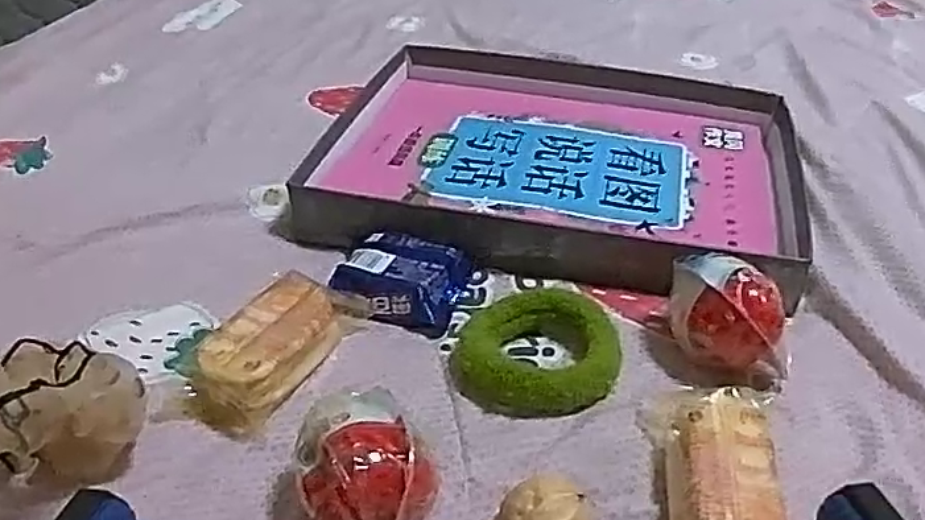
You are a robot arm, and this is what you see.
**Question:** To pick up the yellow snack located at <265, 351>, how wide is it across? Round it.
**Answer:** roughly 4 cm

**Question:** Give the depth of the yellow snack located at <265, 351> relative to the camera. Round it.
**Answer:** roughly 34 cm

